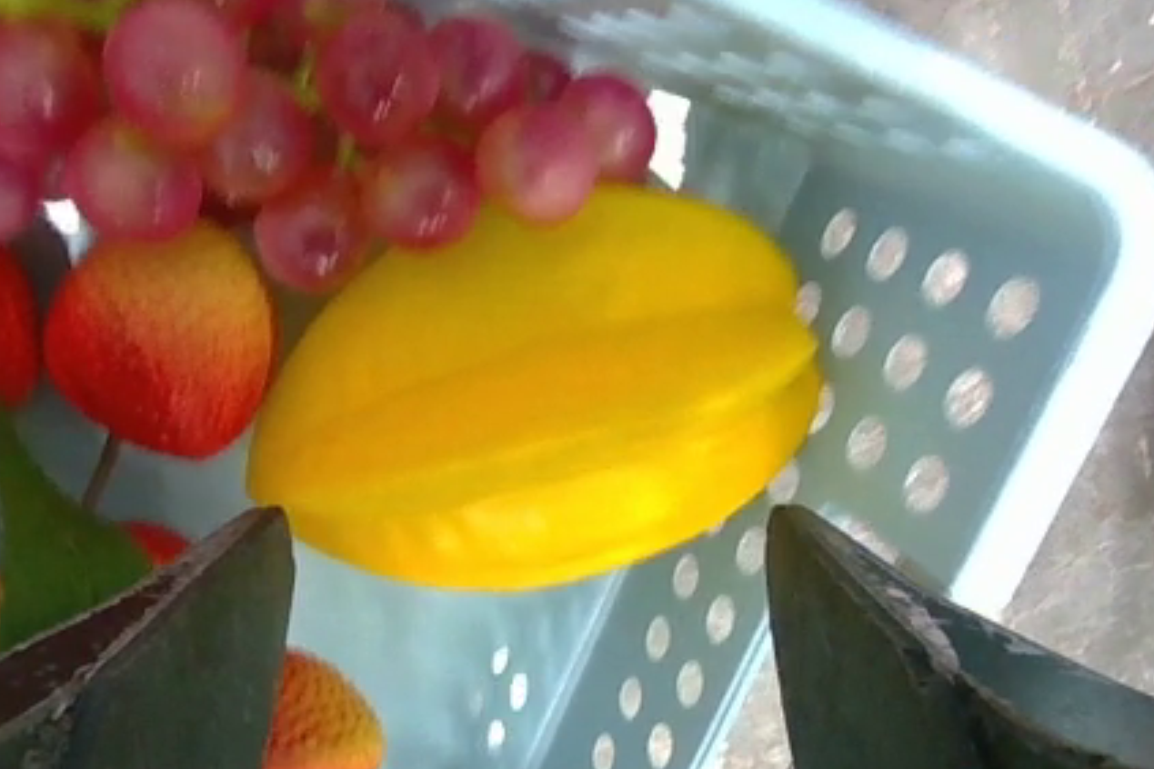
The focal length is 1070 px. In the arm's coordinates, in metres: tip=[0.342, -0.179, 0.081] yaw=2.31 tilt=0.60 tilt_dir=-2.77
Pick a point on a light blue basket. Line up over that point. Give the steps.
Light blue basket: at (980, 241)
Going straight down, the gripper lands at: (508, 497)
Gap right in the picture: about 0.077 m
Gap up in the picture: about 0.034 m
Picture right, in the arm's axes = (cos(yaw), sin(yaw)) = (cos(2.31), sin(2.31)) = (-0.674, 0.739)
Picture up, in the arm's axes = (-sin(yaw), cos(yaw)) = (-0.739, -0.674)
Move = gap right * picture right + gap up * picture up = 0.077 * (-0.674, 0.739) + 0.034 * (-0.739, -0.674) = (-0.077, 0.034) m
Goal = tip + move = (0.342, -0.179) + (-0.077, 0.034) = (0.265, -0.145) m
Distance to move = sqrt((-0.077)^2 + 0.034^2) = 0.084 m
Lined up to begin with (within 0.02 m)? 0.084 >= 0.02, so no
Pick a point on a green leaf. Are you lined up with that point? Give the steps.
Green leaf: at (53, 595)
Going straight down, the gripper lands at: (508, 497)
Gap right in the picture: about -0.064 m
Gap up in the picture: about -0.004 m
Picture right, in the arm's axes = (cos(yaw), sin(yaw)) = (cos(2.31), sin(2.31)) = (-0.674, 0.739)
Picture up, in the arm's axes = (-sin(yaw), cos(yaw)) = (-0.739, -0.674)
Move = gap right * picture right + gap up * picture up = -0.064 * (-0.674, 0.739) + (-0.004) * (-0.739, -0.674) = (0.046, -0.045) m
Goal = tip + move = (0.342, -0.179) + (0.046, -0.045) = (0.388, -0.224) m
Distance to move = sqrt(0.046^2 + (-0.045)^2) = 0.064 m
Lined up (within 0.02 m)? 0.064 >= 0.02, so no
